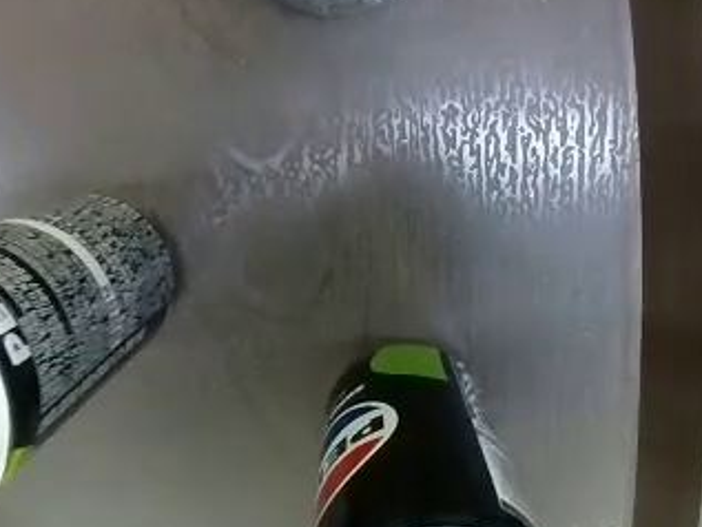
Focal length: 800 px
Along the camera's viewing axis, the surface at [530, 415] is 10.1 inches out.
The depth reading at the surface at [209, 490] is 10.5 inches.
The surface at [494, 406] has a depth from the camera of 10.1 inches.
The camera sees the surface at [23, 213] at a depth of 9.7 inches.
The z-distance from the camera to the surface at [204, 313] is 9.9 inches.
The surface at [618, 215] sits 9.5 inches from the camera.
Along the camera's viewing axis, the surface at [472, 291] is 9.7 inches out.
